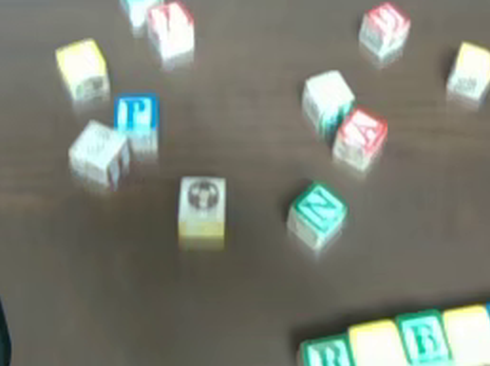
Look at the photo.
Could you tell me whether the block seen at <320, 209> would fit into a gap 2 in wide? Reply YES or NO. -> YES.
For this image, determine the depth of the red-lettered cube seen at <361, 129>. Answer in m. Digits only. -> 0.458
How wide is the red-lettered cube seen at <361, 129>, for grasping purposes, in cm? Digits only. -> 3.5
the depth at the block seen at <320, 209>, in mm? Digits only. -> 417
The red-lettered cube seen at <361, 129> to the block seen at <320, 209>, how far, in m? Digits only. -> 0.074
